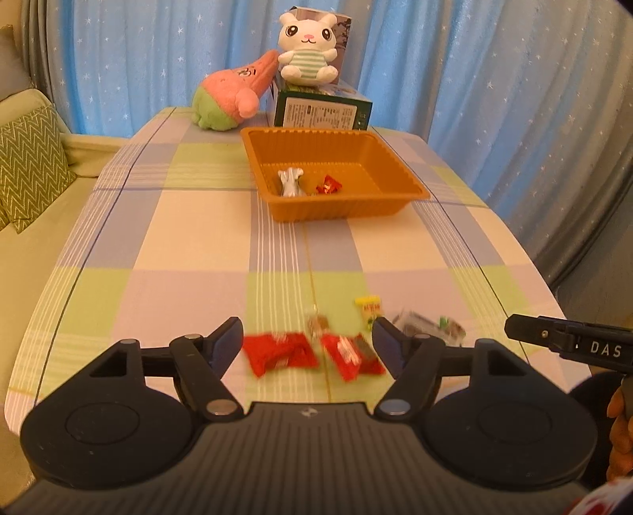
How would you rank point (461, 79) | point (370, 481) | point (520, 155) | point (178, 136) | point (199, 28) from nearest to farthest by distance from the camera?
point (370, 481) → point (178, 136) → point (199, 28) → point (461, 79) → point (520, 155)

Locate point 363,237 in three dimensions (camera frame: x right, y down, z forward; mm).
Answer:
(80, -20, 435)

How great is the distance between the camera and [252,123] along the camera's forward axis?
2.267 feet

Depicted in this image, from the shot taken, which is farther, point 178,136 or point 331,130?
point 178,136

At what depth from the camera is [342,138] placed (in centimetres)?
54.3

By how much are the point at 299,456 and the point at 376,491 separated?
0.053ft

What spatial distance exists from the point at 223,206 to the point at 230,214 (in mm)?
22

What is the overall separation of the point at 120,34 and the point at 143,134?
66.4cm

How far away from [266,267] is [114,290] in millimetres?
190

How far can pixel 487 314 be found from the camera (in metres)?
0.36

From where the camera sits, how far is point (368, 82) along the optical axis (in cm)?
84.3

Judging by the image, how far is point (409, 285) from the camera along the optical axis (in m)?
0.38

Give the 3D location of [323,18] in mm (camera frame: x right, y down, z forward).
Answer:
(31, -518, 508)

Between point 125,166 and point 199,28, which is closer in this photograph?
point 125,166

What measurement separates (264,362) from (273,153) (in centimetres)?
38.6

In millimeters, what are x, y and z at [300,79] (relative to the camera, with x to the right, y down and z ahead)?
(-18, -352, 535)

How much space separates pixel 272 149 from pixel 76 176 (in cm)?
103.9

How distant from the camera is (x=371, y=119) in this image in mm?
927

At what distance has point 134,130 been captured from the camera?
3.375 feet

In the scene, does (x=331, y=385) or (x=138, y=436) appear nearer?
(x=138, y=436)

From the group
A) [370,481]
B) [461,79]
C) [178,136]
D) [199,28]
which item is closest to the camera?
[370,481]

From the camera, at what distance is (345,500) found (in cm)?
3.5

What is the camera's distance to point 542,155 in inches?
33.18
